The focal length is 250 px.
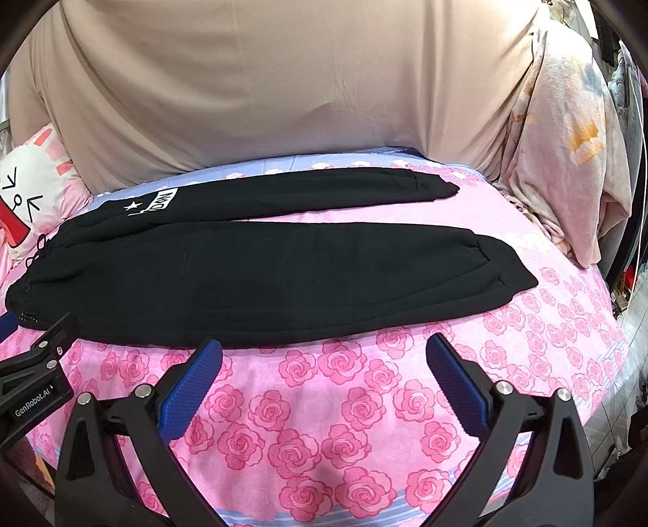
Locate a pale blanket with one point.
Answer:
(567, 162)

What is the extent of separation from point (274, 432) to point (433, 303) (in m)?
0.181

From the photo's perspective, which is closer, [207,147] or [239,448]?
[239,448]

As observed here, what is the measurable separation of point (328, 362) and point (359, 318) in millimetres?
48

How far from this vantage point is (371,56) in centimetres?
38.0

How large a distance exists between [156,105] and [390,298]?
596 mm

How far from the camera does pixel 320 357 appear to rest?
193mm

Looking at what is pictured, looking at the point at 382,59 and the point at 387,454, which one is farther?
the point at 382,59

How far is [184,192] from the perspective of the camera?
42.9cm

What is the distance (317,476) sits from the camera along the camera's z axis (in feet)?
0.383

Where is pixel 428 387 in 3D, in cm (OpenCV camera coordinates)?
(8.4, 9.7, 16.6)

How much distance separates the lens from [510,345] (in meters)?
0.182

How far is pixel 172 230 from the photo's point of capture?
0.323m

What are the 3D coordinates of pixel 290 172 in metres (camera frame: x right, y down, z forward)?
(-0.062, -0.179, 0.465)

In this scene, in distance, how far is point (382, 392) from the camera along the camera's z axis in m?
0.168

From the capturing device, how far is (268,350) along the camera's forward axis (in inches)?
7.73

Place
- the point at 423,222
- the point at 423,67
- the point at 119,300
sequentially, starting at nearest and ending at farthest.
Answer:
the point at 119,300, the point at 423,222, the point at 423,67

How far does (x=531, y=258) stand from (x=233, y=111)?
2.044 ft
